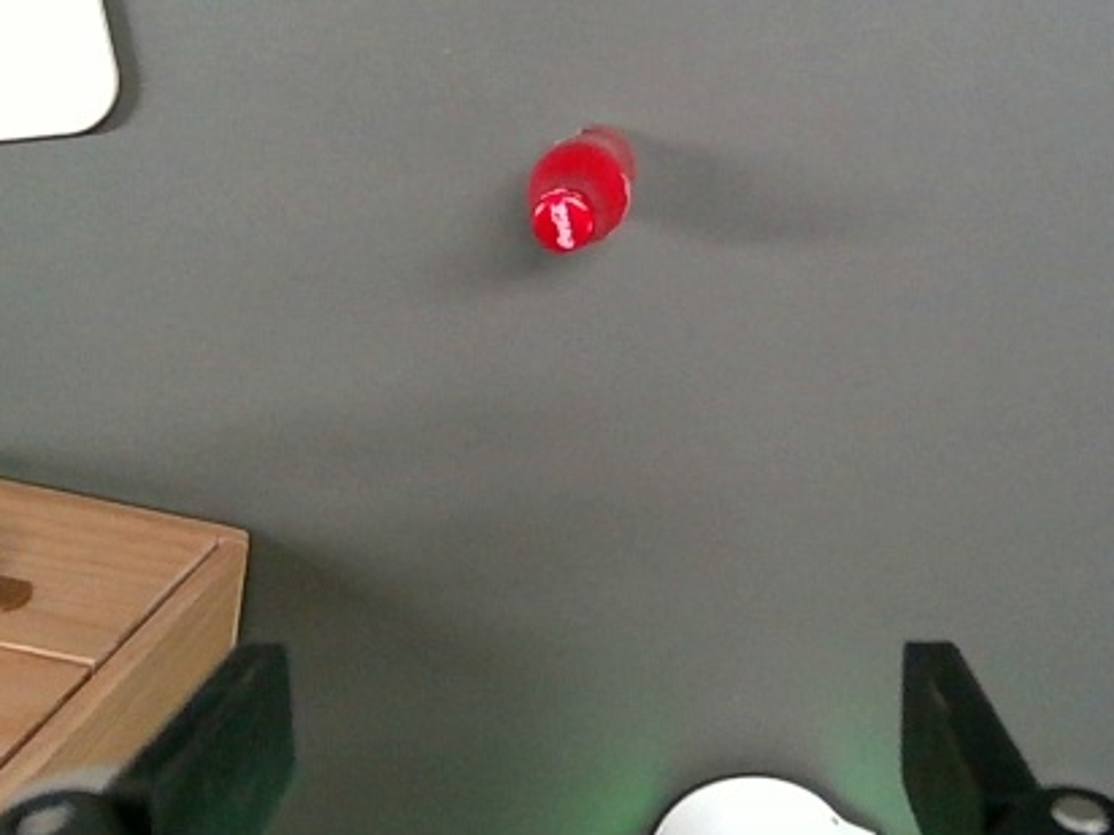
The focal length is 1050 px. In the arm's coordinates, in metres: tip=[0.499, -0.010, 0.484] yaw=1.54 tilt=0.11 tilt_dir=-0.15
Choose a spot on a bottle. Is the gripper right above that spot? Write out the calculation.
Bottle: at (579, 182)
Going straight down, the gripper lands at: (647, 198)
Offset right in the image ~ -0.026 m
Offset up in the image ~ 0.031 m
Image right, in the arm's axes = (cos(yaw), sin(yaw)) = (cos(1.54), sin(1.54)) = (0.031, 1.000)
Image up, in the arm's axes = (-sin(yaw), cos(yaw)) = (-1.000, 0.031)
Move = offset right * image right + offset up * image up = -0.026 * (0.031, 1.000) + 0.031 * (-1.000, 0.031) = (-0.032, -0.025) m
Target = tip + move = (0.499, -0.010) + (-0.032, -0.025) = (0.467, -0.035) m
Distance to move = sqrt((-0.032)**2 + (-0.025)**2) = 0.041 m
Lined up (within 0.02 m)? 0.041 >= 0.02, so no
